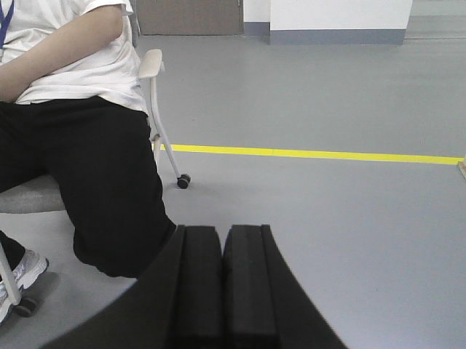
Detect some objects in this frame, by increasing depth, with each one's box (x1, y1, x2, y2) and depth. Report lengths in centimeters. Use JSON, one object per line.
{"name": "gray office chair", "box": [0, 0, 191, 316], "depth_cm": 89.7}
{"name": "white sneaker", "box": [0, 250, 49, 325], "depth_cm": 112.7}

